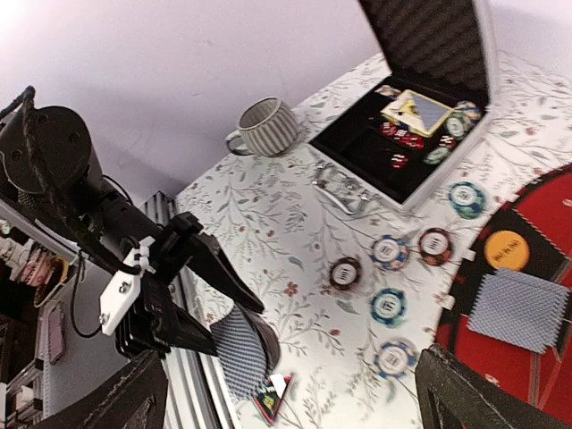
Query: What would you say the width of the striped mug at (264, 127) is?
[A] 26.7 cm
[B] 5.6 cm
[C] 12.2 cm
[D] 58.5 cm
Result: C
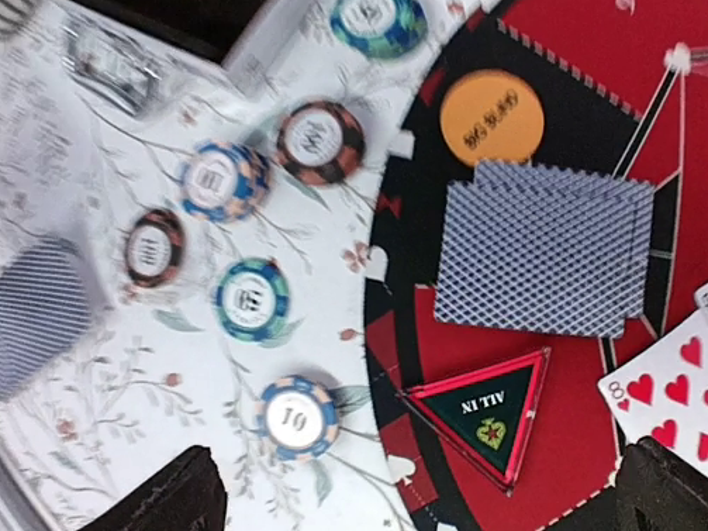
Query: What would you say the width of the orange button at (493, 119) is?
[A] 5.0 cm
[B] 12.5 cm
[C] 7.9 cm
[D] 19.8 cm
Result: A
